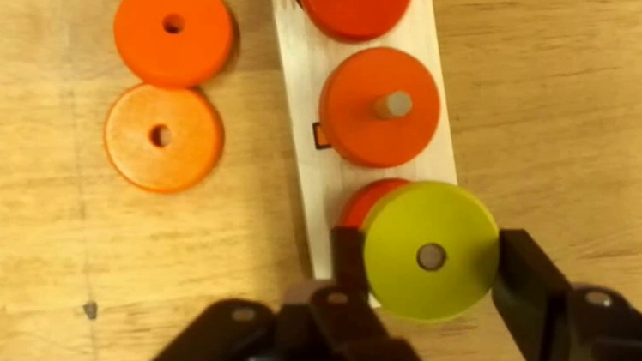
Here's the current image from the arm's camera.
Prompt: Compute the depth of pixel (495, 141) in camera coordinates. Measure in centimeters. Format: JSON
Response: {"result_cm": 23.2}

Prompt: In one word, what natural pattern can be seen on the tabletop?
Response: Woodgrain

Prompt: In this picture, how far from the camera is the spot at (303, 46) in centimeters? Format: JSON
Response: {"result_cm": 20.6}

Prompt: Depth reading at the desk at (563, 46) in centimeters? Format: JSON
Response: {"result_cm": 23.4}

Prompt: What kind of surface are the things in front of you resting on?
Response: They are resting on a light brown wooden tabletop.

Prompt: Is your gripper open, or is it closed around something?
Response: Closed around a yellow-green disc

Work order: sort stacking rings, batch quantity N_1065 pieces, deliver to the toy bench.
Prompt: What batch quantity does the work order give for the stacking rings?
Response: N_1065 pieces

Prompt: How far is pixel (5, 223) from me, looking through this camera in centimeters? Format: JSON
Response: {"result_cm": 21.0}

